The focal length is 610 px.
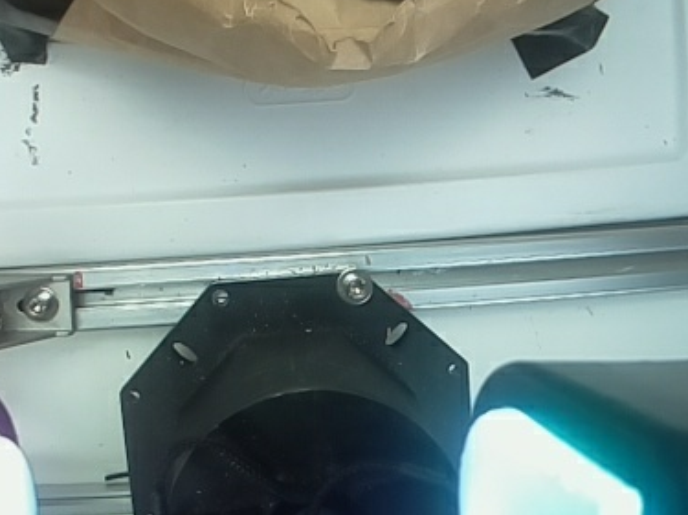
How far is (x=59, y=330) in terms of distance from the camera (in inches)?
10.12

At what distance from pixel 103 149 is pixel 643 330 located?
26.3cm

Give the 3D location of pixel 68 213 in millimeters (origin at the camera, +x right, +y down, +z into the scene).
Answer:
(-126, -19, 263)

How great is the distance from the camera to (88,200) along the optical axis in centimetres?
26.4

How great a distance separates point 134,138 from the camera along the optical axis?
26.7 centimetres

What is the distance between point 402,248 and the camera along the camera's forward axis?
28.6 cm

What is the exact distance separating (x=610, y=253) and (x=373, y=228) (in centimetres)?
11.0

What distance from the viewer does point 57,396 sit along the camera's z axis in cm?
26.5

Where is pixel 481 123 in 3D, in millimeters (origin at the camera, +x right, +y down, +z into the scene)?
(64, -61, 289)

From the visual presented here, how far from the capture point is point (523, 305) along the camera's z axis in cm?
29.4

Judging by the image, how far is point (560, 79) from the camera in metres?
0.293

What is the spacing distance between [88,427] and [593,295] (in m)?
0.239

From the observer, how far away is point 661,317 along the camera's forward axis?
303 millimetres

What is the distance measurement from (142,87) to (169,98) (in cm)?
1.4

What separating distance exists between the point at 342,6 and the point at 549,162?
0.391 feet

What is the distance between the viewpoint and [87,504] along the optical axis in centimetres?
26.7

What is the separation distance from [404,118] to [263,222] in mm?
81

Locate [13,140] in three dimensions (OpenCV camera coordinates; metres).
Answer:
(-0.153, -0.054, 0.258)
